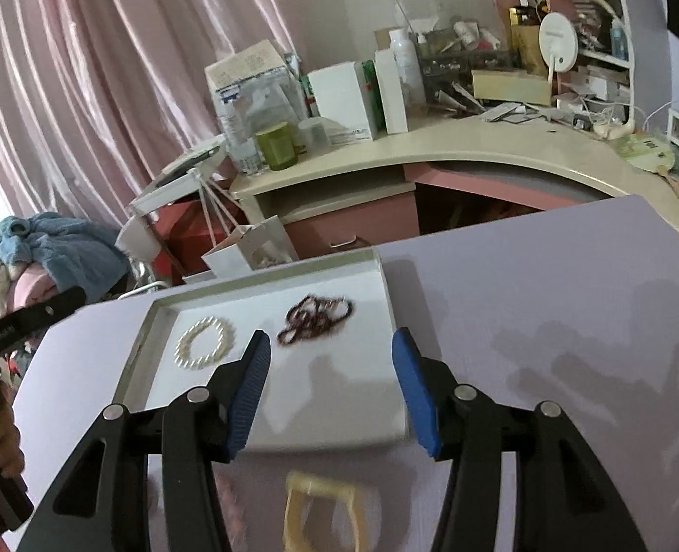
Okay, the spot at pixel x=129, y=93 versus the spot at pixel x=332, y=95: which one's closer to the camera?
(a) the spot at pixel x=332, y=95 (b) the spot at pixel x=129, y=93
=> a
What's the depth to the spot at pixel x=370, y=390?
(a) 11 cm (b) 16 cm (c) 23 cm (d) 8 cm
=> c
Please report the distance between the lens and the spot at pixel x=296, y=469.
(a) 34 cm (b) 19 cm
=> b
